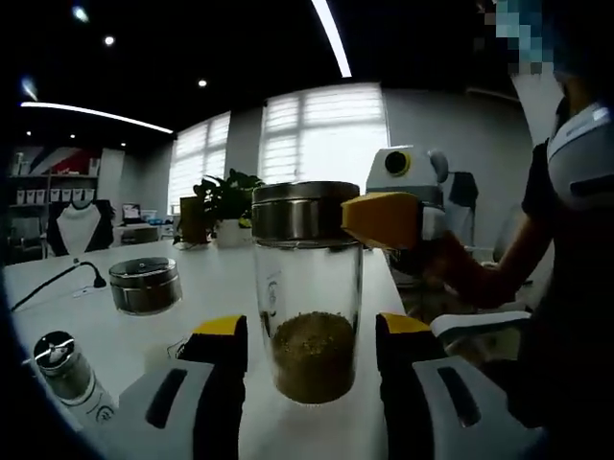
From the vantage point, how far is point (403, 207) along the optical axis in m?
0.080

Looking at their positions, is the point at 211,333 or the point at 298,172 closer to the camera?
the point at 211,333

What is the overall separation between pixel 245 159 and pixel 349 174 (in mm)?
1492

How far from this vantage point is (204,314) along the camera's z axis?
0.858ft

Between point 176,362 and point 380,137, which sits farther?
point 380,137

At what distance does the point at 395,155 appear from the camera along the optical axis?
0.572 feet

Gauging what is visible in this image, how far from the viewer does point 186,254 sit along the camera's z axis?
2.214ft

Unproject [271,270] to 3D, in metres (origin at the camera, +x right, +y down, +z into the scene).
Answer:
(-0.017, 0.017, 0.079)

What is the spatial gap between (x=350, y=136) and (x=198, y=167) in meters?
2.610

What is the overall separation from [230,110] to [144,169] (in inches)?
119.34

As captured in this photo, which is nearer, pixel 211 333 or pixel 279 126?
pixel 211 333

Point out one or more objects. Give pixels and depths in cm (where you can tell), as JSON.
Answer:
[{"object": "small shaker", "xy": [66, 374]}, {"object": "white counter", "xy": [206, 278], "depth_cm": 43.0}, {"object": "black cable", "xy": [58, 278]}, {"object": "low round metal tin", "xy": [144, 285], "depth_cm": 8.1}]

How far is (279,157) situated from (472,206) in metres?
2.358

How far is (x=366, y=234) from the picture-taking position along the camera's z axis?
6.9 cm

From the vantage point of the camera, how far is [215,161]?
114.28 inches

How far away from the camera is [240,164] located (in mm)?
2688

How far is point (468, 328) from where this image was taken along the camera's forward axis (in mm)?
281

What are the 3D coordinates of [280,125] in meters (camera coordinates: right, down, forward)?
(-0.456, -1.426, 2.522)
